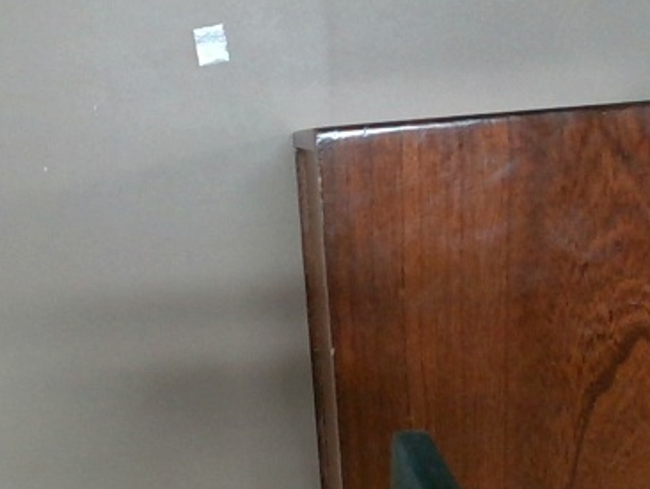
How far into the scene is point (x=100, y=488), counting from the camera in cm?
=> 57.2 centimetres
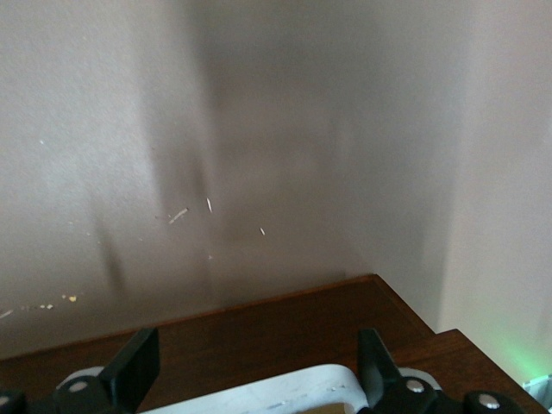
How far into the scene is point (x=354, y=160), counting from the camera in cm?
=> 26.7 centimetres
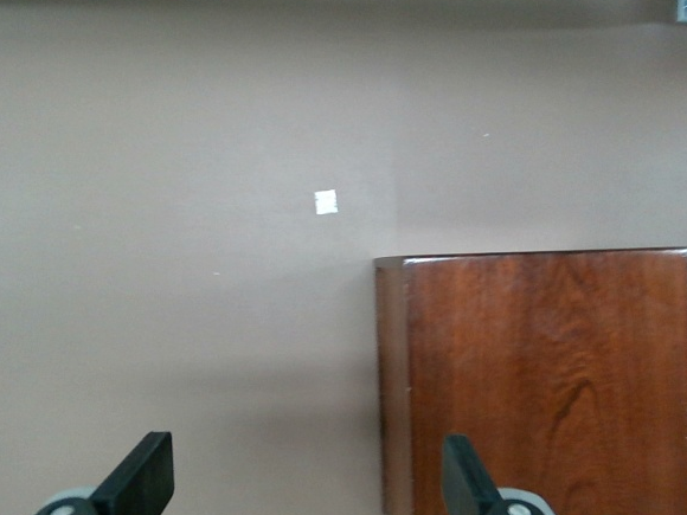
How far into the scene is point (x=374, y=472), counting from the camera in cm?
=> 59.2 centimetres
